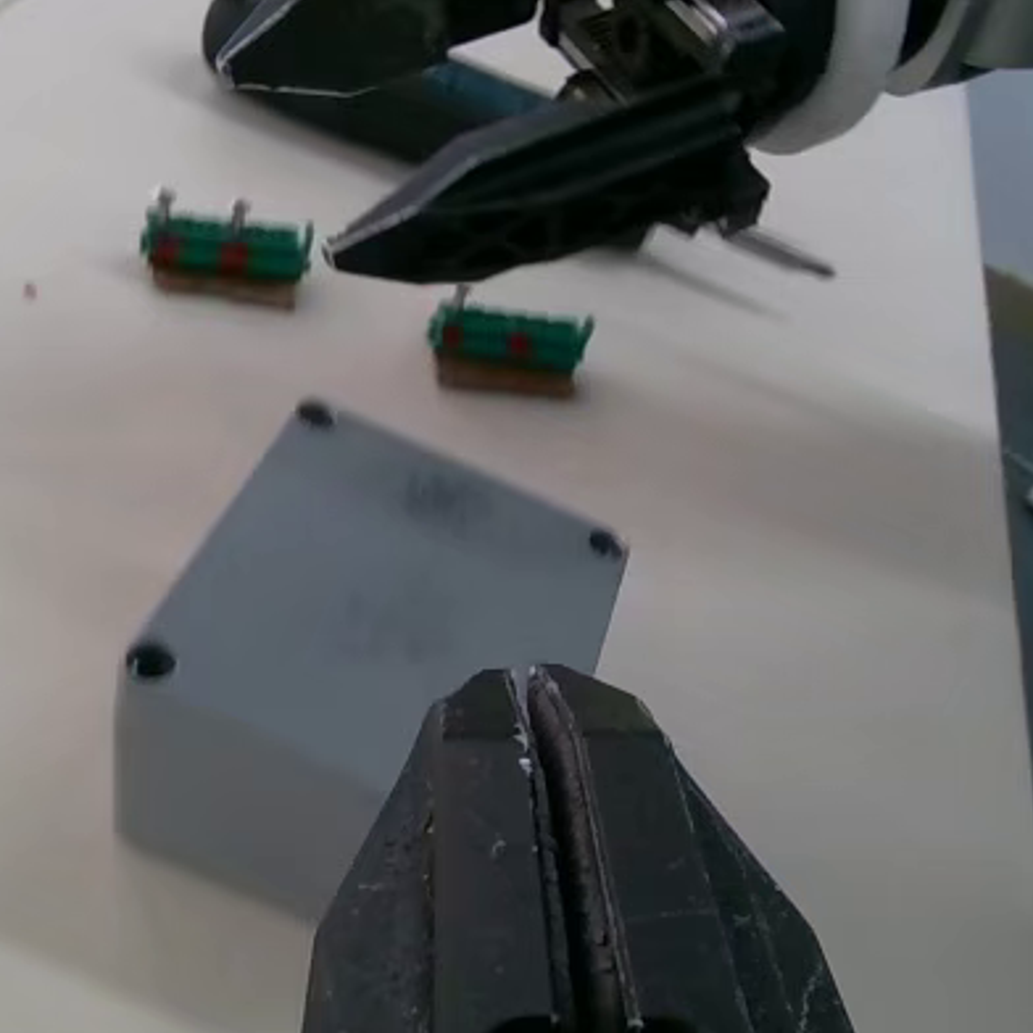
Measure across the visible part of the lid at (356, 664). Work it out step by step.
Actual span: about 8.8 cm
Endpoints: (210, 875), (489, 475)
Apparent span = sqrt((489 - 210)^2 + (875 - 475)^2) = 488 px
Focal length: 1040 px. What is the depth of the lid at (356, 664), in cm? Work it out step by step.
Depth = focal length * actual span / apparent span = 1040 * 8.8 / 488 = 18.8 cm
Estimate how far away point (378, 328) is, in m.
0.302
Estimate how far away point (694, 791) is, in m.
0.073
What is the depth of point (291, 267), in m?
0.292
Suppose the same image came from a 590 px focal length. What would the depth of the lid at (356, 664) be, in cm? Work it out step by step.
Depth = focal length * actual span / apparent span = 590 * 8.8 / 488 = 10.6 cm
